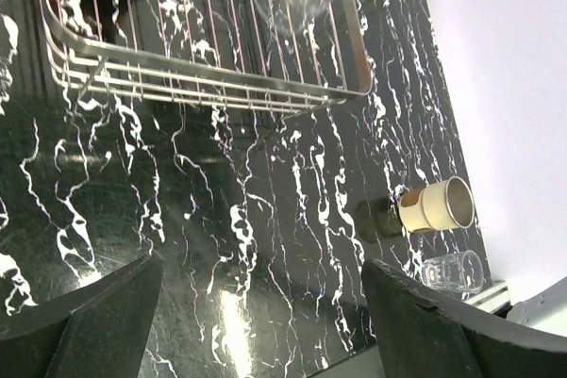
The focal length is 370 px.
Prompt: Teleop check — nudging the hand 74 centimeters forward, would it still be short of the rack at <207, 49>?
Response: no

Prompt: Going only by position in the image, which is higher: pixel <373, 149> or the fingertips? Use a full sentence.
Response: Pixel <373, 149> is higher in the image.

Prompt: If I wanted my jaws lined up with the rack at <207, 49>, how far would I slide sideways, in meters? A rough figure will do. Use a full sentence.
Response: The arm's lateral step to align the jaws with the rack at <207, 49> is 0.07 meters to the left.

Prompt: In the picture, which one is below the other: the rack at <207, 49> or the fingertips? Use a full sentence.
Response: In the picture, the fingertips are below the rack at <207, 49>.

